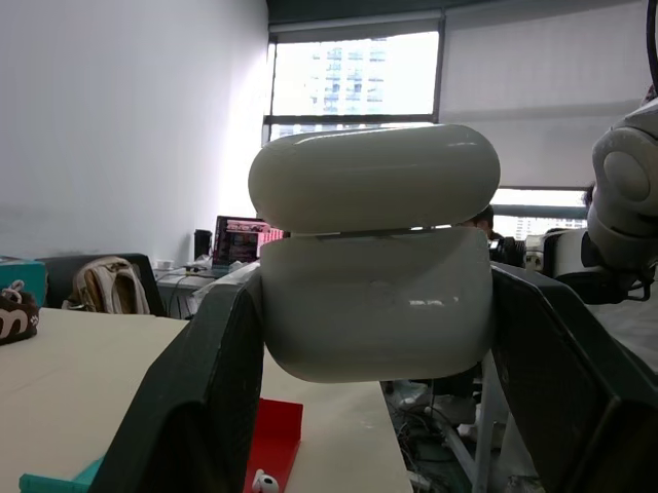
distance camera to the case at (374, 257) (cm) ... 8.8
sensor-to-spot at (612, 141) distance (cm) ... 27.6
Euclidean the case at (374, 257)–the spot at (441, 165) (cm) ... 2.4
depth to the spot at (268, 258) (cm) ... 9.2
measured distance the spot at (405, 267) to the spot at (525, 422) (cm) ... 3.7
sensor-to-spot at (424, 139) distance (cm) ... 7.8
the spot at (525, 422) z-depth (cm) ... 7.5
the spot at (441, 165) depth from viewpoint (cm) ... 7.7
